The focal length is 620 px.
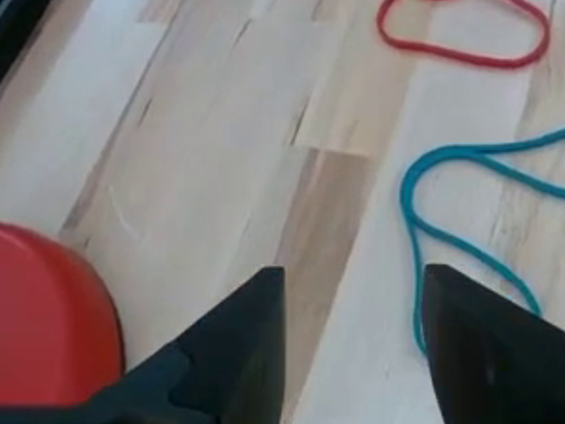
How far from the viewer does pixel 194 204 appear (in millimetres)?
248

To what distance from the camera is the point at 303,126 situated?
9.60 inches

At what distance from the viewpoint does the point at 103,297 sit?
0.778 feet

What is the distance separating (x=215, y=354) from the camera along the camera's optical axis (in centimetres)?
7.3

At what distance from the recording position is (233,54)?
0.28 m

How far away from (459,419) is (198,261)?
15.8 cm

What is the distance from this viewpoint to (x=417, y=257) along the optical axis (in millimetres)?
202

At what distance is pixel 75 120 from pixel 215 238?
0.11 metres

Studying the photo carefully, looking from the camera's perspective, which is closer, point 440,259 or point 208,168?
point 440,259

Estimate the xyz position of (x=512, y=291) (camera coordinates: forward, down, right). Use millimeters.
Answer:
(186, 24, 70)

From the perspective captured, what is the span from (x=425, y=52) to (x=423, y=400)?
13.0 centimetres

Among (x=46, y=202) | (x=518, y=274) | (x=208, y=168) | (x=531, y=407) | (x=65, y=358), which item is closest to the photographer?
(x=531, y=407)

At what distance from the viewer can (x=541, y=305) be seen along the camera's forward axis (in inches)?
7.15

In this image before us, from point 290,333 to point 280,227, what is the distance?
0.04 m

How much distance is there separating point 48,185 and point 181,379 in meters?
0.24

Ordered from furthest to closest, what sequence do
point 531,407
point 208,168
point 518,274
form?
point 208,168, point 518,274, point 531,407

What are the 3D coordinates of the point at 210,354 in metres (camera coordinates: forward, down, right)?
(0.073, 0.017, -0.008)

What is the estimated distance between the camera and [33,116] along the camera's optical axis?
12.26 inches

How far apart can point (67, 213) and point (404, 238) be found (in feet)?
0.49

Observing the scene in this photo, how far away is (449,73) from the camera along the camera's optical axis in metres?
0.23

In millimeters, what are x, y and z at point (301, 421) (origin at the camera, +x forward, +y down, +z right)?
(195, 65, 6)

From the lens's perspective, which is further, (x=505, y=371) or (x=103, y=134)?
(x=103, y=134)

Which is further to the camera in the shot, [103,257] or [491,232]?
[103,257]
